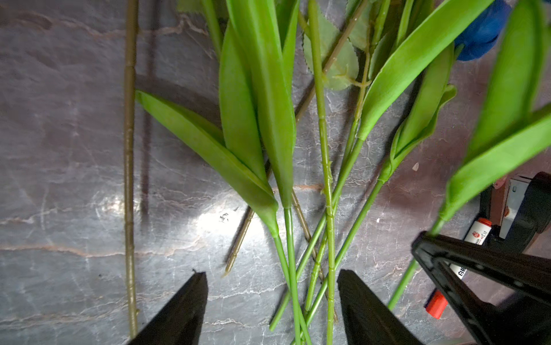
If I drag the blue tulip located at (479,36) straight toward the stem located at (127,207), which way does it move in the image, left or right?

left

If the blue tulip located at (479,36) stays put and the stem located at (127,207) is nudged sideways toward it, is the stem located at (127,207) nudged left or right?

right

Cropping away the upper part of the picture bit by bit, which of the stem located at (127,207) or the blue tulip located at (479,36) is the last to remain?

the stem

